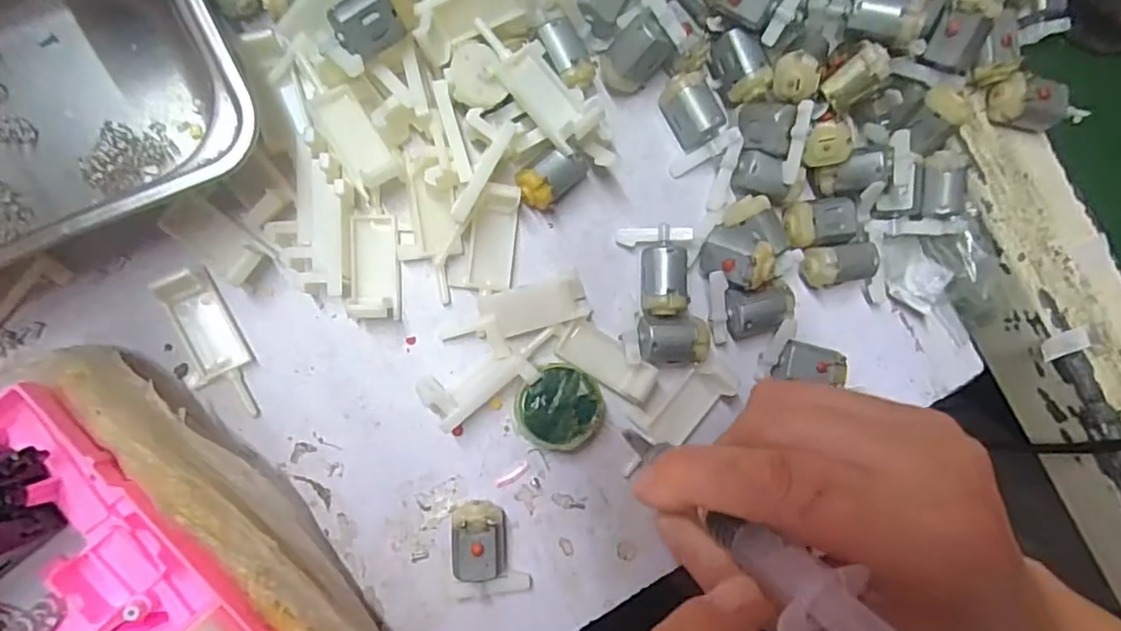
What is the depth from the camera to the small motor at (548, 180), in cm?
24.0
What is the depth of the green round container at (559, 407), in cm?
23.8
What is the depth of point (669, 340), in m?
0.23
